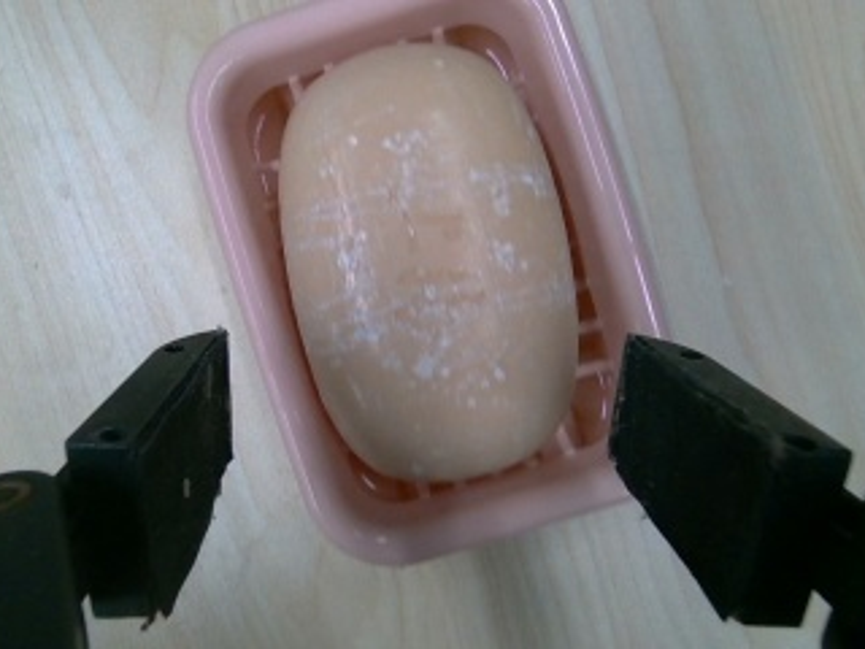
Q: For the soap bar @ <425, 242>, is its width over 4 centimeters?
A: Yes
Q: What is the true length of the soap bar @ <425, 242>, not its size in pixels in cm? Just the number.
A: 9.0
